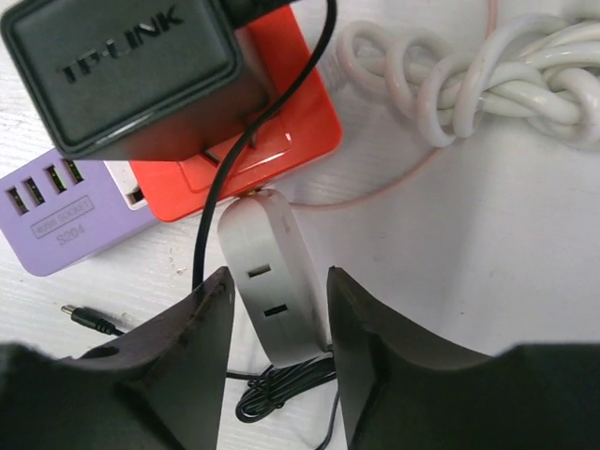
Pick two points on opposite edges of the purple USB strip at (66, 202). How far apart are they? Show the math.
Physical size ≈ 4.8 cm
Opposite edges: (39, 156), (95, 252)
Size in the image = √((95 - 39)² + (252 - 156)²) = 111 px
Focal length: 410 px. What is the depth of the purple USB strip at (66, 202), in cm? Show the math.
Distance = focal length × physical size / size in the image = 410 × 4.8 / 111 = 17.7 cm
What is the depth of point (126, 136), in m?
0.069
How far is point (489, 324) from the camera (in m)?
0.195
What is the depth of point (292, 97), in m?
0.108
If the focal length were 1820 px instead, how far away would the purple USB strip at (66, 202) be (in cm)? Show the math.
Distance = focal length × physical size / size in the image = 1820 × 4.8 / 111 = 78.7 cm
